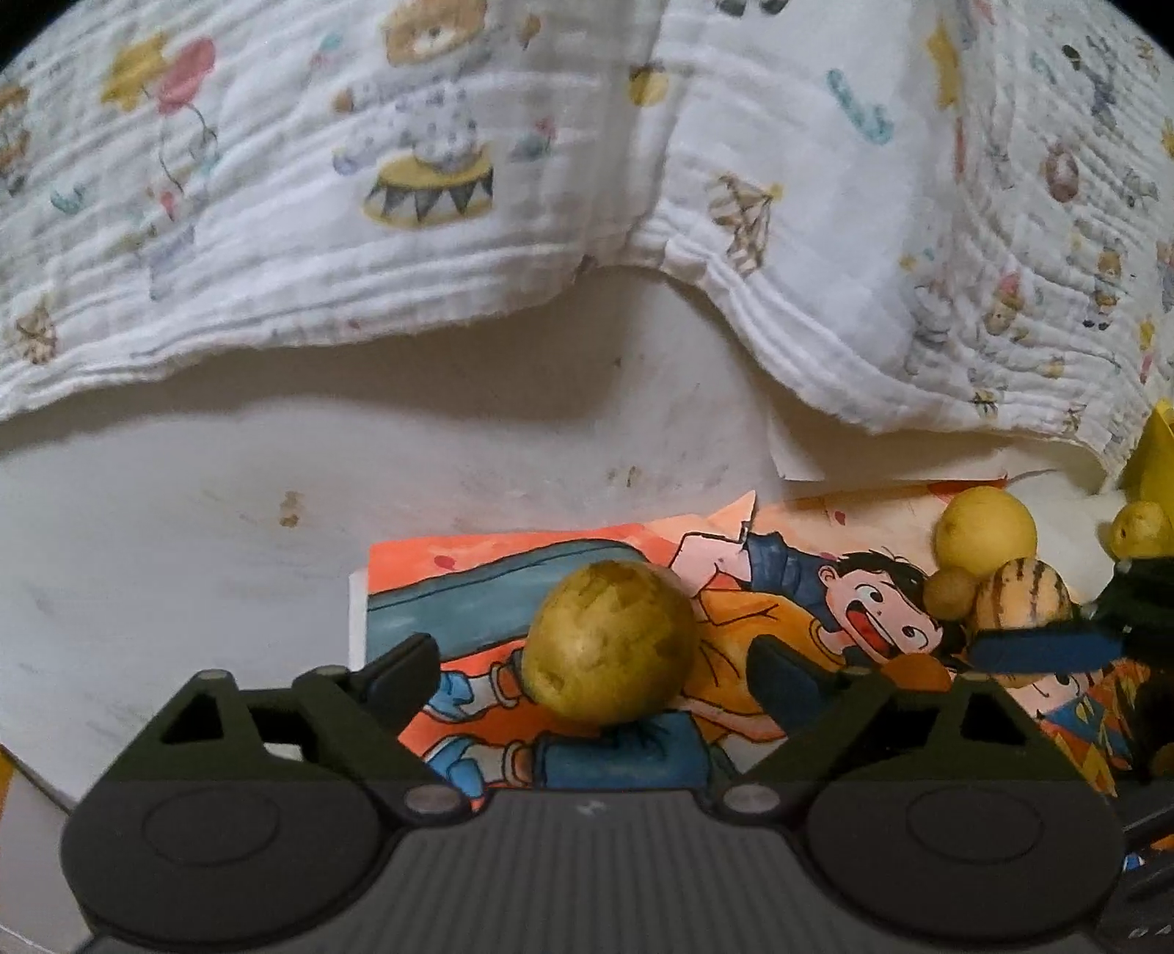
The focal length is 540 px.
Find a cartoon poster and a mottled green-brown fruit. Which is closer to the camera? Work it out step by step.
Cartoon poster: at (825, 574), depth: about 23.8 cm
Mottled green-brown fruit: at (609, 654), depth: about 14.6 cm
Depths: 14.6 < 23.8
Closer to the camera: mottled green-brown fruit
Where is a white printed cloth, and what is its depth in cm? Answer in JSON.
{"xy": [923, 207], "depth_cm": 11.2}
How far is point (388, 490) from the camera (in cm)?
21.5
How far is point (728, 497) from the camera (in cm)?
25.2
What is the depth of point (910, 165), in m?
0.10
